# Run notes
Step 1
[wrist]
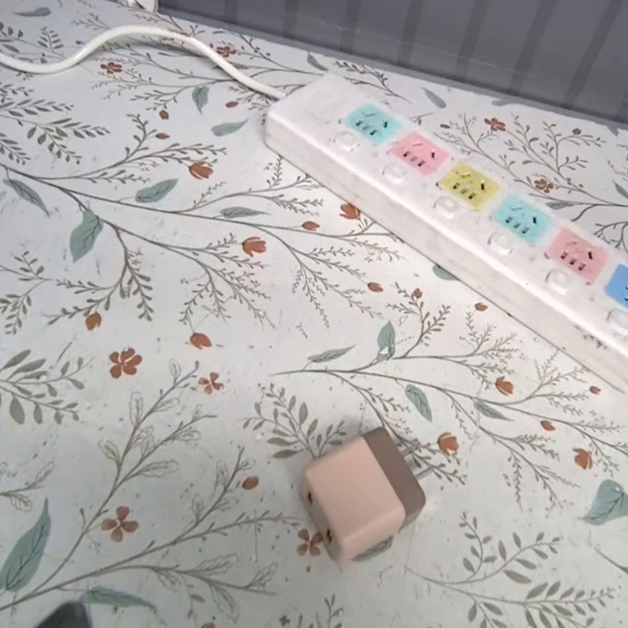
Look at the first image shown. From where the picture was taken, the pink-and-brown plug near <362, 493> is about 25.5 cm away.
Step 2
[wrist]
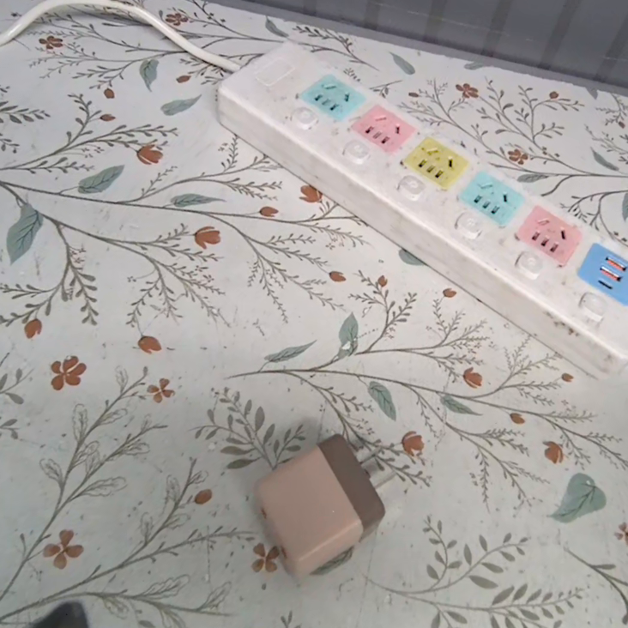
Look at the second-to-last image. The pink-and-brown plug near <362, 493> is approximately 4.9 cm in width.
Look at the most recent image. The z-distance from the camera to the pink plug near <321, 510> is 24.4 cm.
